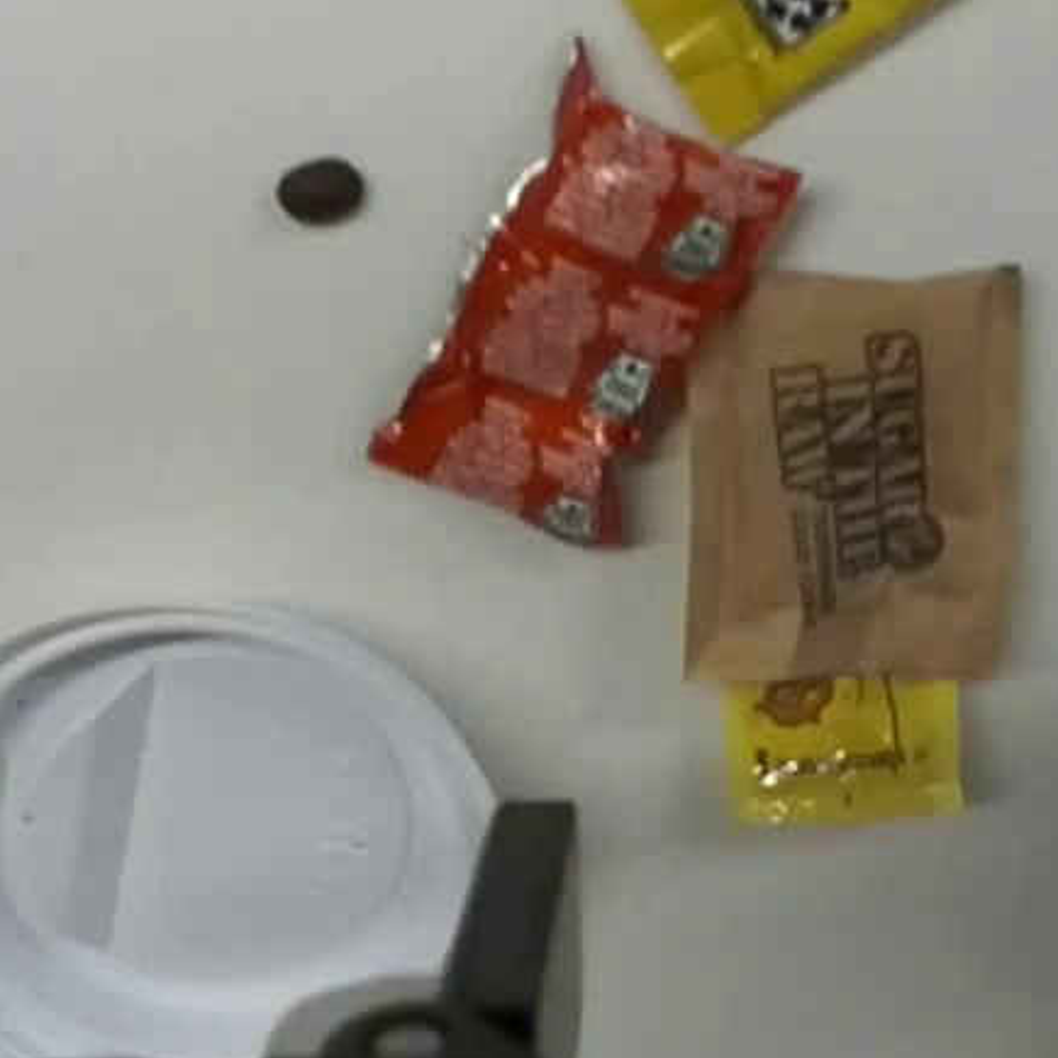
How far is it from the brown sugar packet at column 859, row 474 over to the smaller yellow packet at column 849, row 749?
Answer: 4.7 centimetres
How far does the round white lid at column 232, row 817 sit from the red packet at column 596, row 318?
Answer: 10.1 centimetres
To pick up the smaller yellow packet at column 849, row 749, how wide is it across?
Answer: 2.3 centimetres
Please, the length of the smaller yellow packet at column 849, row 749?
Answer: 3.7 centimetres
